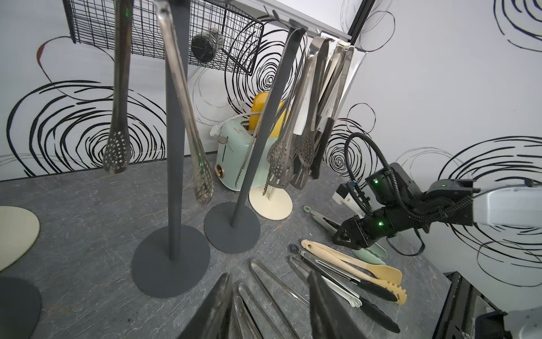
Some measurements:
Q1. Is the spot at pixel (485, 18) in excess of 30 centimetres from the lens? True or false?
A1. True

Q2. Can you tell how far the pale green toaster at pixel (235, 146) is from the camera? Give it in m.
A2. 0.471 metres

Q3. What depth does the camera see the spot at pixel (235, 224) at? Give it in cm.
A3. 46.5 centimetres

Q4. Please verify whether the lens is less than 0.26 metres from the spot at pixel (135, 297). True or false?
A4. False

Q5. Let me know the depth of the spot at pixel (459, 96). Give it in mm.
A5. 535 millimetres

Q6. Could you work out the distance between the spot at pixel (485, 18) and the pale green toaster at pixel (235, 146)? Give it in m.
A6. 0.703 metres

